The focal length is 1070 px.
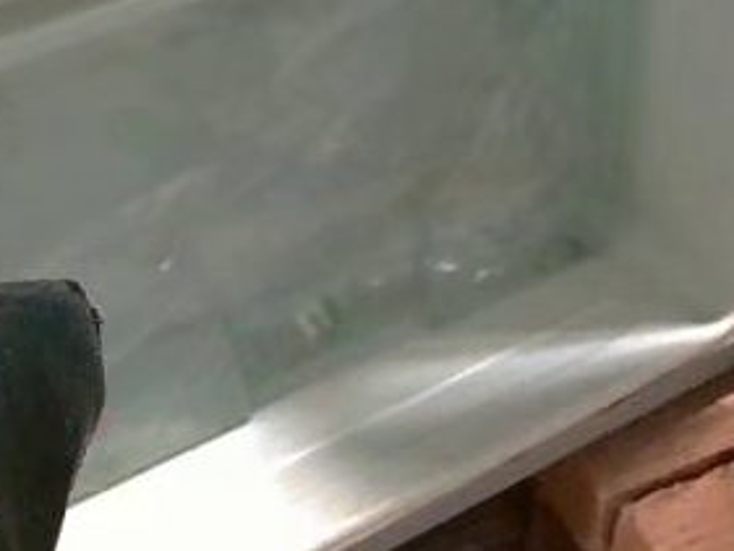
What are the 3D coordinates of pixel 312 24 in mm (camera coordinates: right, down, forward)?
(-22, -99, 420)

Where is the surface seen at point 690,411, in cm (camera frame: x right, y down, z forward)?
(16.7, 7.0, 55.0)

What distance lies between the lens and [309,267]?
49.5 cm

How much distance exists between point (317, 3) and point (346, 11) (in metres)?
0.014

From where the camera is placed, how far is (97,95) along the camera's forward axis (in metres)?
0.391

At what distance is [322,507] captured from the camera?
1.564ft

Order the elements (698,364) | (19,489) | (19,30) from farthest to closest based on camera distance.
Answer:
(698,364) > (19,30) > (19,489)

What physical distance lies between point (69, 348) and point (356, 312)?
0.430 m

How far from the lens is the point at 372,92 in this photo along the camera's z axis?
17.93 inches

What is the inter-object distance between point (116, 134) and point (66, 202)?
3.3cm

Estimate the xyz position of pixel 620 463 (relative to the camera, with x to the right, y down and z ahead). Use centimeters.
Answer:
(12.7, 9.4, 53.4)

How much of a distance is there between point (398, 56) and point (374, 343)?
6.12 inches

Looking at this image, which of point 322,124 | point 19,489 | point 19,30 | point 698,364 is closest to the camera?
point 19,489

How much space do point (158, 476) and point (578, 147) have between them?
262 mm

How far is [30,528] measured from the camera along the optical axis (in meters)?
0.083

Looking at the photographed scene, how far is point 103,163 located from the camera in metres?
0.409

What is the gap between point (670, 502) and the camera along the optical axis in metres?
0.514

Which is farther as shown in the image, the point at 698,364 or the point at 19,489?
the point at 698,364

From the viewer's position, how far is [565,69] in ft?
1.651

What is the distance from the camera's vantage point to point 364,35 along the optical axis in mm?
436

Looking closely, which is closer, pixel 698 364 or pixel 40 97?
pixel 40 97

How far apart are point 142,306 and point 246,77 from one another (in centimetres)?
11.0

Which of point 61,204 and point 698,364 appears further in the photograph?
point 698,364
